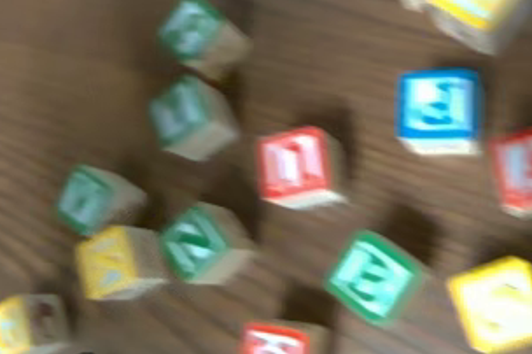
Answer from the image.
**Question:** Suppose the robot spins its wrist half a turn around the camera's viewing axis. Would the green block at (373, 281) then appear left or right of the yellow block at (497, 291)?
**Answer:** right

**Question:** Suppose the yellow block at (497, 291) gets bumped rightward in the photo. Does that move it toward the centre?
**Answer:** no

